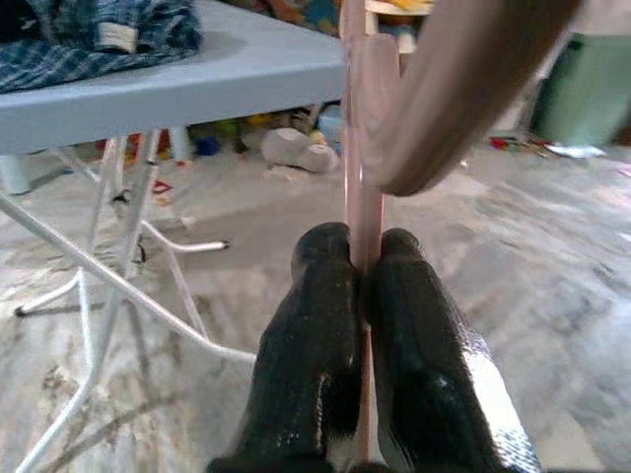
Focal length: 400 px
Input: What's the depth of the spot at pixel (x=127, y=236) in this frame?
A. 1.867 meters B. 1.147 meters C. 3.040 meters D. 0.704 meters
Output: D. 0.704 meters
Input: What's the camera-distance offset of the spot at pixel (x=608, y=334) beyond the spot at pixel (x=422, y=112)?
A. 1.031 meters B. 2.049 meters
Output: A. 1.031 meters
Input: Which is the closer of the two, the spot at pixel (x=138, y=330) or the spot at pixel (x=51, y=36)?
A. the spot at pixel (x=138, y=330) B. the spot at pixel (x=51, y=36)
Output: B. the spot at pixel (x=51, y=36)
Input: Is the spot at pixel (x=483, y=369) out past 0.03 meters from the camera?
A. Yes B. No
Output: A. Yes
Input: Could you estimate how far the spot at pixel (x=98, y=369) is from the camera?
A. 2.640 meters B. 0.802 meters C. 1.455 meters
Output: B. 0.802 meters
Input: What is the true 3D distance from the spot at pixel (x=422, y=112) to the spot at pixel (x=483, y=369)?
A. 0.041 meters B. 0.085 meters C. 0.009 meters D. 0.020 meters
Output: A. 0.041 meters
